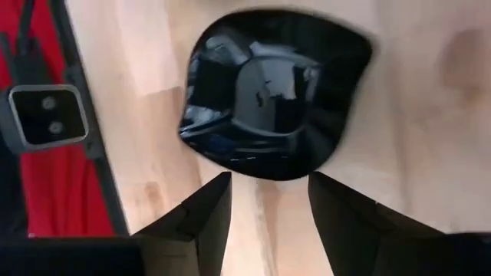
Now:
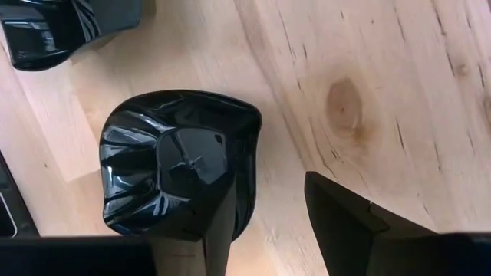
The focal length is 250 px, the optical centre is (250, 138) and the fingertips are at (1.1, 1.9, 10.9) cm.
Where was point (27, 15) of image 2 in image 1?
out of view
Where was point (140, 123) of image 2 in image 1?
[233, 41]
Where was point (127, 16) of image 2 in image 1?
out of view
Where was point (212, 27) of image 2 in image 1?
out of view
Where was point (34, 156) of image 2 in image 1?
[110, 67]
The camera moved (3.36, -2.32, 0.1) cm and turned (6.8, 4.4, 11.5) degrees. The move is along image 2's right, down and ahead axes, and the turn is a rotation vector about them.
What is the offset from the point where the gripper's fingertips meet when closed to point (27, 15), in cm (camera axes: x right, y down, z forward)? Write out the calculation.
In image 1: out of view, so can't triangulate
Depth by eye ≈ 11.7 cm
Right of the camera ≈ -10.6 cm
Down from the camera ≈ -5.8 cm
From the fingertips = (right, down, depth) - fingertips = (-10.6, -5.8, 11.7) - (1.1, 1.9, 10.9) = (-11.7, -7.7, 0.8) cm
Would the fingertips close on that exact spot? no
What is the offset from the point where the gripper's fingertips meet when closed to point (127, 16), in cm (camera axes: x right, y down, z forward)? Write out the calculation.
In image 1: out of view, so can't triangulate
Depth by eye ≈ 11.1 cm
Right of the camera = (x - centre x) · depth / focal length = (127 - 250) · 11.1 / 250 = -5.5 cm
Down from the camera = (y - centre y) · depth / focal length = (16 - 138) · 11.1 / 250 = -5.4 cm
From the fingertips = (right, down, depth) - fingertips = (-5.5, -5.4, 11.1) - (1.1, 1.9, 10.9) = (-6.6, -7.3, 0.2) cm
Would the fingertips close on that exact spot? no
